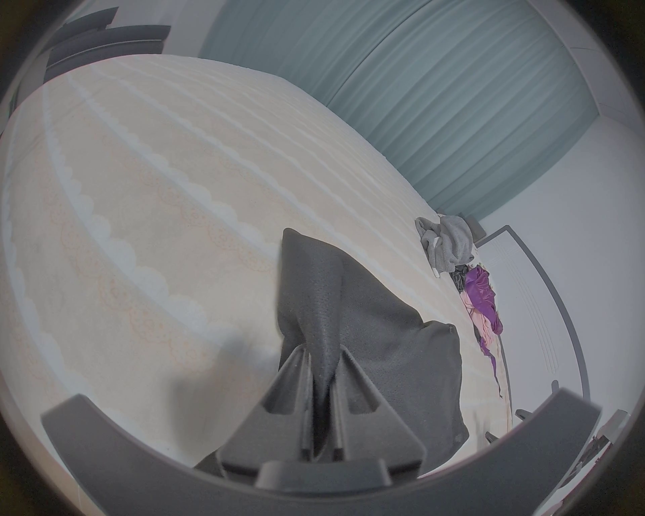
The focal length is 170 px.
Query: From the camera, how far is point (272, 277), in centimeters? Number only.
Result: 12.9
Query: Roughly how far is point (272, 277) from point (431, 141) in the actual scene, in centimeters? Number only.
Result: 158.7
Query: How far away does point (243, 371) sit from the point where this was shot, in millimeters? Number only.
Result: 85
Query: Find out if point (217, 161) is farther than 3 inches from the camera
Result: Yes
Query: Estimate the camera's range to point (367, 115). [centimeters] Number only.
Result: 108.8
